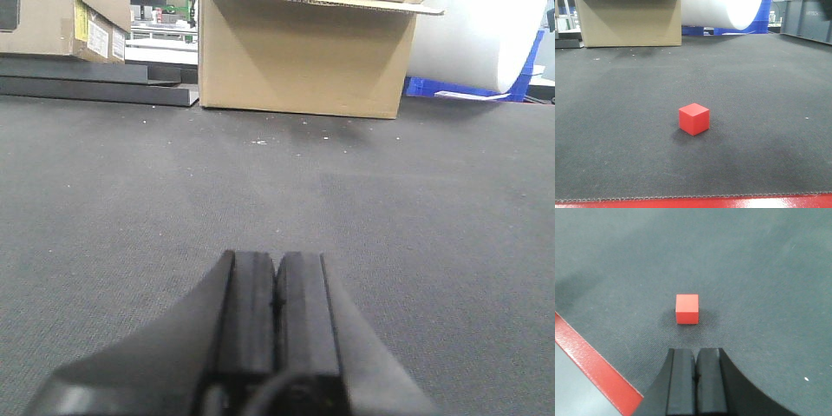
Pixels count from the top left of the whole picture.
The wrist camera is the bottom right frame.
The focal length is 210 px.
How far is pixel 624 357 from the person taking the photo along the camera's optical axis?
0.31 metres

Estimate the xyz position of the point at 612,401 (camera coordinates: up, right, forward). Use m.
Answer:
(-0.123, -0.103, 0.272)

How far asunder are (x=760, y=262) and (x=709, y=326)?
18.9 cm

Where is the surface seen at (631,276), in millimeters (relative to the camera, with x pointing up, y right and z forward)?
(55, -120, 413)

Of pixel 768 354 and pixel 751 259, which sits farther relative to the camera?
pixel 751 259

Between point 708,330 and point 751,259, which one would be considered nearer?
point 708,330

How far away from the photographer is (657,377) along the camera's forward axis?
93 mm

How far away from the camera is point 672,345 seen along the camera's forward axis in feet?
1.06

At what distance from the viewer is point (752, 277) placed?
1.357 feet

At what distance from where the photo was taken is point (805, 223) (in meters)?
0.52

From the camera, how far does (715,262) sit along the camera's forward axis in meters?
0.44

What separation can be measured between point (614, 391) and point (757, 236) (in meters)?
0.42

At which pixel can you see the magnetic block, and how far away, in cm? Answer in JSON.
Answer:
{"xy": [687, 308], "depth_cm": 32.6}

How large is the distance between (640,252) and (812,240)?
0.38m

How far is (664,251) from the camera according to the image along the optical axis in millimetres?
460

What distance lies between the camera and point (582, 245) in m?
0.47

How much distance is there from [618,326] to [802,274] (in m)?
0.35

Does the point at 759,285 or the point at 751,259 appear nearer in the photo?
the point at 759,285

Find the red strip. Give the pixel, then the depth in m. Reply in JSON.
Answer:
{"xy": [594, 364], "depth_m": 0.307}
